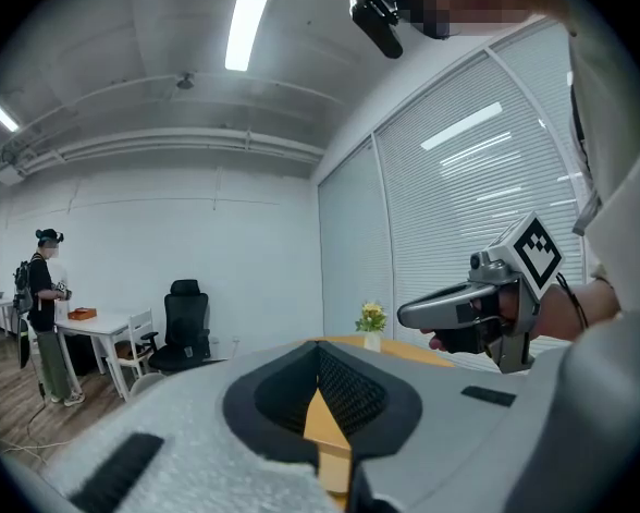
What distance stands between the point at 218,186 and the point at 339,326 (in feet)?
7.908

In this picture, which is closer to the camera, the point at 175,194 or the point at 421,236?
the point at 421,236

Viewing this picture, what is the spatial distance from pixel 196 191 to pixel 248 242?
103.4 cm

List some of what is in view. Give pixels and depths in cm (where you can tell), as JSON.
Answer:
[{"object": "black office chair", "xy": [185, 331], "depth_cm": 140.9}, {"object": "person", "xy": [46, 312]}]

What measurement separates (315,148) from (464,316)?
7.973 ft

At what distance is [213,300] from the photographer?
5.921ft

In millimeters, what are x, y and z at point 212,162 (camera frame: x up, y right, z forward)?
(1368, -1535, 1934)

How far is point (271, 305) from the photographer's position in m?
2.071

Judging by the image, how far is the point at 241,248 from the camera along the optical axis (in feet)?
6.561

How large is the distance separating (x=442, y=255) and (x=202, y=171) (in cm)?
283.9

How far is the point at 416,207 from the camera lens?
1.016 m

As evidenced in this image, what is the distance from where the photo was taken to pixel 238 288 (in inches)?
76.45

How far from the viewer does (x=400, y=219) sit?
1138mm

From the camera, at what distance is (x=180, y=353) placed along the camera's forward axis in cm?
116.6

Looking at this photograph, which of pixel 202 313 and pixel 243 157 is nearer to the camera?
pixel 202 313

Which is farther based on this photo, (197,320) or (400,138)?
(197,320)

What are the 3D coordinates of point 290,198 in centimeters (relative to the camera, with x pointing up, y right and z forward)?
(85.9, -44.0, 234.0)

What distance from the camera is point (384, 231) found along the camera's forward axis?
1.260m
